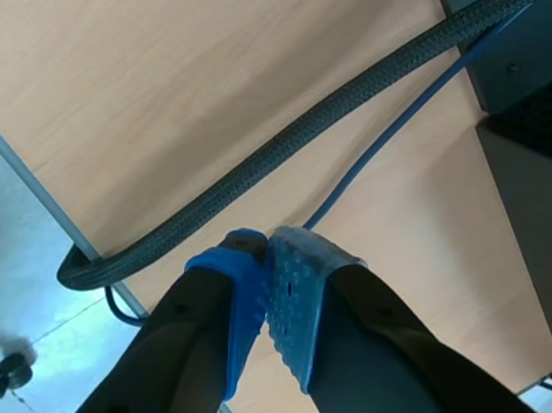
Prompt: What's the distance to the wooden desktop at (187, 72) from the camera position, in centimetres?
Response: around 27.9 centimetres

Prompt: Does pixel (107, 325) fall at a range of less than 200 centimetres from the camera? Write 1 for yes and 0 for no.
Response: 1

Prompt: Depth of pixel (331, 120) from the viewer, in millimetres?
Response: around 276 millimetres

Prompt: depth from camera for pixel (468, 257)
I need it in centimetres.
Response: around 36.1 centimetres

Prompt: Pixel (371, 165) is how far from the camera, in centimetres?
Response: around 32.2 centimetres

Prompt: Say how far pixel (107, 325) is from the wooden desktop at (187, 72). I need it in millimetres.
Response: around 907 millimetres

